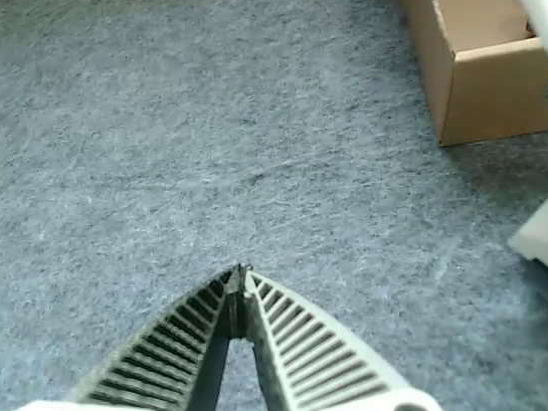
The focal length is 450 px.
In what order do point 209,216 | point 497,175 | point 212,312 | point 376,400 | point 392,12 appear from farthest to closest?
point 392,12 → point 209,216 → point 497,175 → point 212,312 → point 376,400

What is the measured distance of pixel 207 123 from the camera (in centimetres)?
23.6

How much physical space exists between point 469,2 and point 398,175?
104 mm

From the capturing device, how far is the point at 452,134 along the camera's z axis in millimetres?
188

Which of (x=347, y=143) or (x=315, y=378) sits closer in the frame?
(x=315, y=378)

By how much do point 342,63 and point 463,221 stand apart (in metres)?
0.103

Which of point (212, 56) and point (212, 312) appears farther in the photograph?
point (212, 56)

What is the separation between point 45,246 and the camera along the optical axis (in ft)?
0.736

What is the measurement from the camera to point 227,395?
16.9cm

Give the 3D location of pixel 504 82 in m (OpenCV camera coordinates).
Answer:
(0.081, -0.043, 0.162)

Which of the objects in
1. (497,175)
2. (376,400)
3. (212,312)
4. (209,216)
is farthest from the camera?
(209,216)

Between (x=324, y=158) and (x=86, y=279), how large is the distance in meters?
0.123

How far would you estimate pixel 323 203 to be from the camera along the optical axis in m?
0.197

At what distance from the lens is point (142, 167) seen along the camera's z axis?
23.3cm

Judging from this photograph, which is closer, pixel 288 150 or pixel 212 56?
pixel 288 150

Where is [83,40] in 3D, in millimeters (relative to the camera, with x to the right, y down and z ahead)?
(-124, -108, 297)

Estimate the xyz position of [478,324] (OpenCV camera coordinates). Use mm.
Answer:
(71, 41, 160)

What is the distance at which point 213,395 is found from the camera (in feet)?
0.328

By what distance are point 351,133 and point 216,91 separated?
8.0cm

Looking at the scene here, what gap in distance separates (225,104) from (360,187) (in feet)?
0.291

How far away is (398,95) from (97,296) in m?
0.166

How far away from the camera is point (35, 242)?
0.745 ft

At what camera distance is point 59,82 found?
28.3cm
